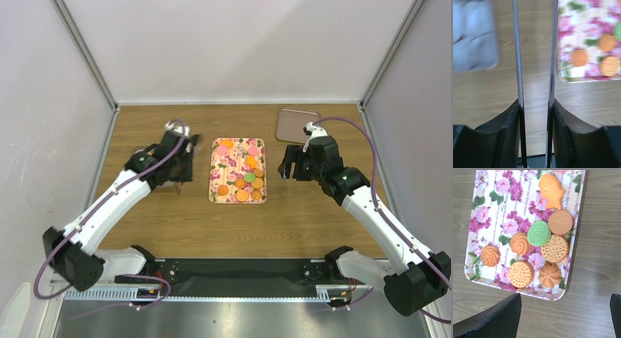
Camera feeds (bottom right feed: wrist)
What's the range from the camera to the cookies near column 538, row 233? Measure in millimeters. -> 333 mm
How far must I translate sideways so my jaws align with the cookies near column 538, row 233? Measure in millimeters. -> left: 42 mm
